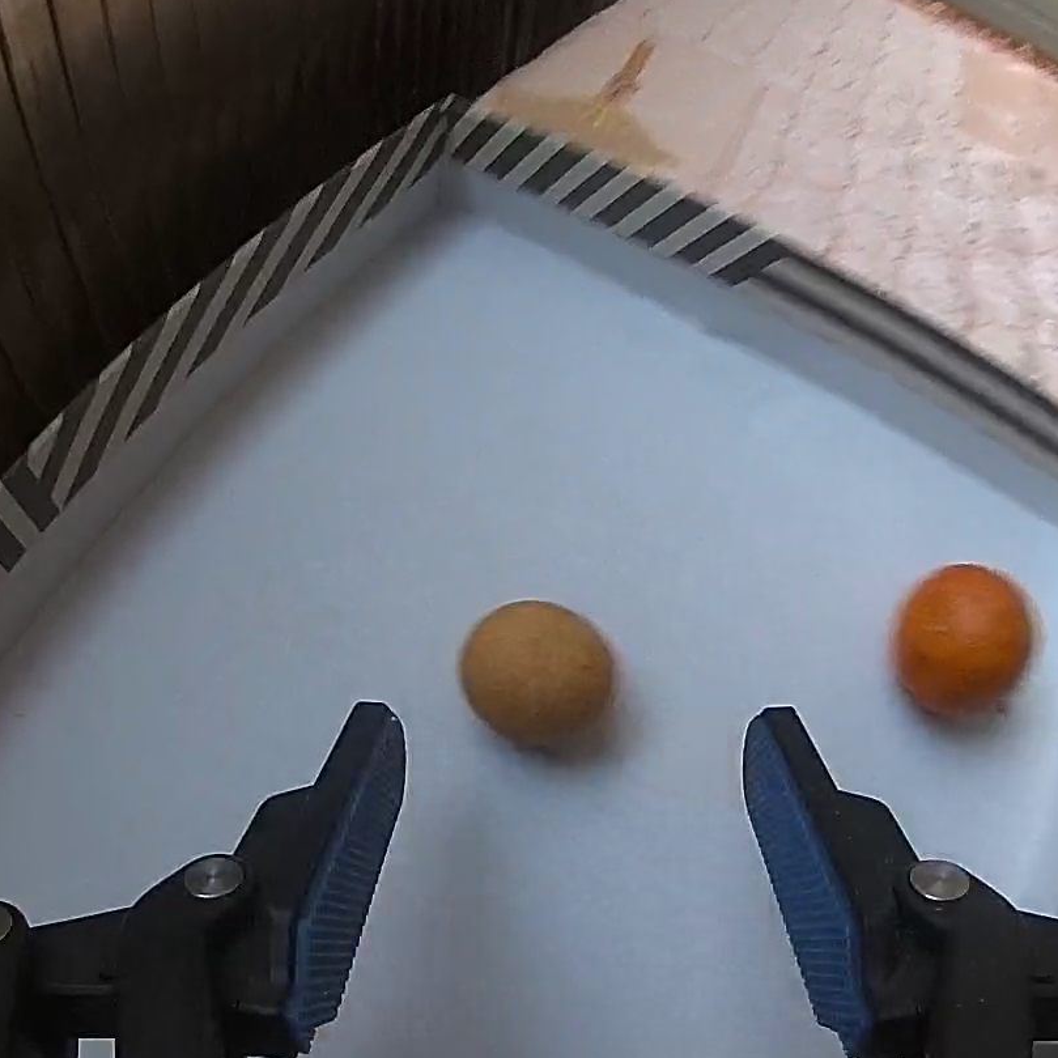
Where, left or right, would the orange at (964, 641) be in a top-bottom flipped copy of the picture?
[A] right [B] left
A
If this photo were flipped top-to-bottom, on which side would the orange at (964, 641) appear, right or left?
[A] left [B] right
B
